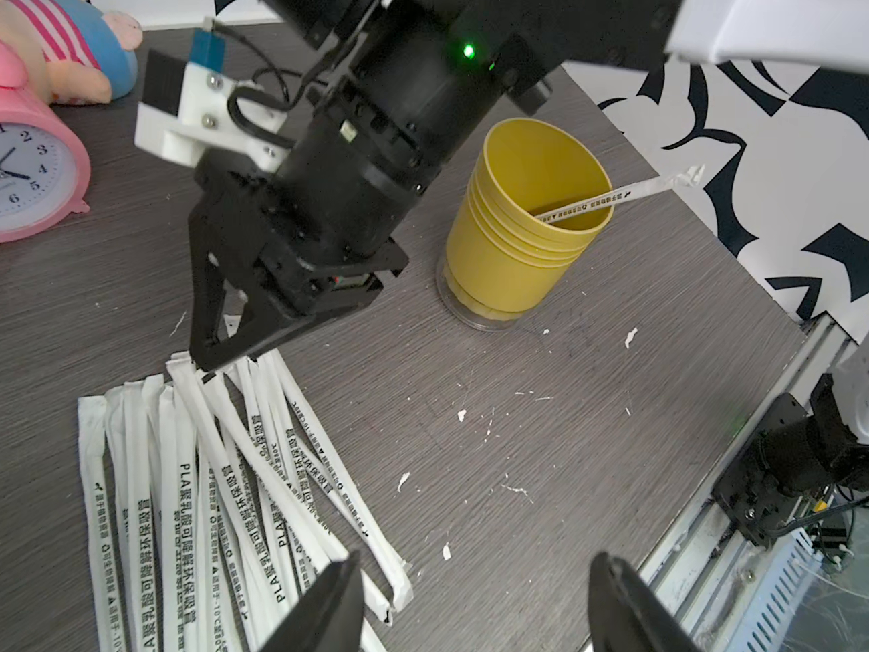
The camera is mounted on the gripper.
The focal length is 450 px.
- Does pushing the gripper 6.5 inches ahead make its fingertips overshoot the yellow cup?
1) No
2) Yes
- 1
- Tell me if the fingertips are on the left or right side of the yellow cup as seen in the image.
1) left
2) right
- 1
